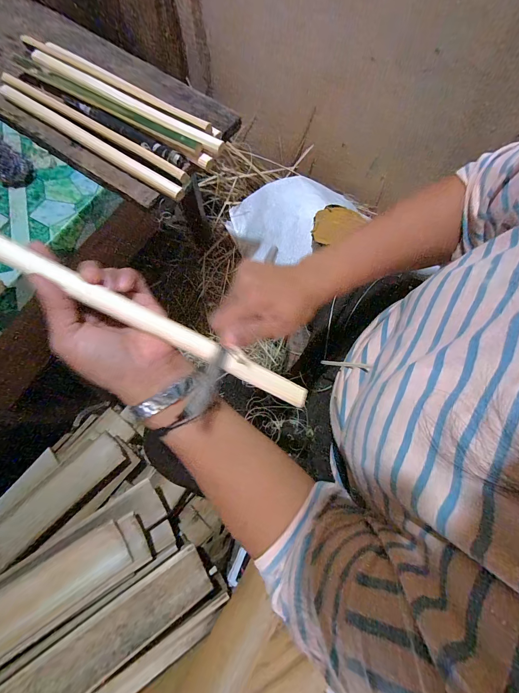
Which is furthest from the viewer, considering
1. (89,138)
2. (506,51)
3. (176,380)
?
(506,51)

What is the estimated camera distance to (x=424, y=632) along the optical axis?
0.485 feet

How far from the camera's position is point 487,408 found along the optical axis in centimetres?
17.2

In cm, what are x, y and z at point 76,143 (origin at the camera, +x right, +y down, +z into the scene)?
(-25.5, -28.6, 39.3)

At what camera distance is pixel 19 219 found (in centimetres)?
38.0

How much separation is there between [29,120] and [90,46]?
0.189 meters

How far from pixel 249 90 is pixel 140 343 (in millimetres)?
704

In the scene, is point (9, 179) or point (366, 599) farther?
point (9, 179)

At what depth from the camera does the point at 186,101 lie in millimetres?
423

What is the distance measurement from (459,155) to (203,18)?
0.637m

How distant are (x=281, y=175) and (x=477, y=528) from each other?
799mm

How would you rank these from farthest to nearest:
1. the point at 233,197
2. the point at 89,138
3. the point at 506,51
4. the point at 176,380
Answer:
the point at 233,197 > the point at 506,51 > the point at 89,138 > the point at 176,380

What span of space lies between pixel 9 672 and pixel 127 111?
718mm

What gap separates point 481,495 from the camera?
0.489 ft

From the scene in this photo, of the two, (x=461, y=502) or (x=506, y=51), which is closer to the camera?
(x=461, y=502)

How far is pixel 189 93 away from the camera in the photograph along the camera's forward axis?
1.404 feet

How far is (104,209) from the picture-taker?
409 millimetres

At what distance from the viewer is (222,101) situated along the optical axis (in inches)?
26.03

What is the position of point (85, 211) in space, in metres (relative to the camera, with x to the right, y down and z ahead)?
(-0.239, -0.189, 0.394)

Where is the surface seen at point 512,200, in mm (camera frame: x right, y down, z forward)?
(222, -129, 240)

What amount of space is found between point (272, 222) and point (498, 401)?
60.6 centimetres

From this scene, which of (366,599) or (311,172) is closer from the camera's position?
(366,599)

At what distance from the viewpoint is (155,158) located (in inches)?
14.62
